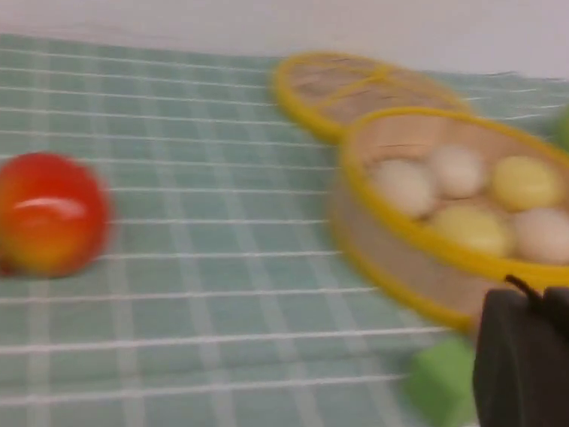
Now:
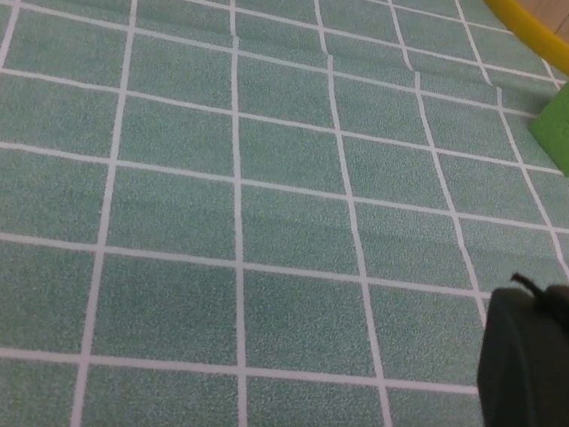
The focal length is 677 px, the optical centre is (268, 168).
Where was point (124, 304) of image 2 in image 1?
out of view
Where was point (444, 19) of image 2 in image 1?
[316, 293]
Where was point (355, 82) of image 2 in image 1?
[246, 390]
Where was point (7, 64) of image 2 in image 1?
out of view
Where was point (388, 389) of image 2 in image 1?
out of view
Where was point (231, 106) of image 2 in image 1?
out of view
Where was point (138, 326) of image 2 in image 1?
out of view
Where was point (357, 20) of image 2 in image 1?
[238, 319]
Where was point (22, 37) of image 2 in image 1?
out of view
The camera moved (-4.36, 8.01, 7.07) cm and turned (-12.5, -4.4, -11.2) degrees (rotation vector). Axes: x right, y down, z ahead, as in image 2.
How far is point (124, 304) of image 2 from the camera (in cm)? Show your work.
Match in image 1: out of view, so can't triangulate
Depth by eye ≈ 21.7 cm
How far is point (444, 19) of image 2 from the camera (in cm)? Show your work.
Match in image 1: (316, 293)
Lens distortion: small
Corrected for the turn = (316, 293) rotated by (12.5, 4.4, 11.2) degrees = (357, 157)
Parallax in y = 157 - 19 = 138 px
Pixels from centre = 157 - 168 = -11 px
Depth = (focal length * move down - pixels from centre * move ahead) / parallax = (677 * 8.01 - (-11) * 7.07) / 138 = (5422.77 - (-77.77)) / 138 = 5500.54 / 138 = 39.9 cm
